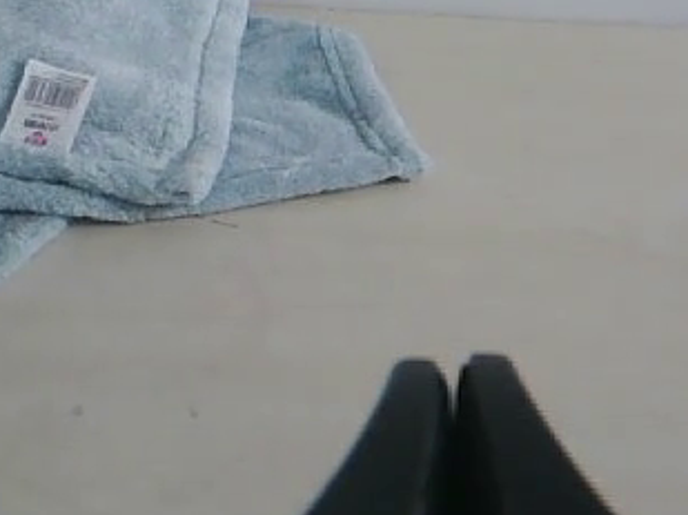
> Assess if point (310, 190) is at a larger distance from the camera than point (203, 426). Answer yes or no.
Yes
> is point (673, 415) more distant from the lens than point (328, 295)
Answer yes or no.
No
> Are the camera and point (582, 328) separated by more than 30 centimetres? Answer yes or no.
Yes
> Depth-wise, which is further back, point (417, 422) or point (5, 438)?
Point (5, 438) is further.
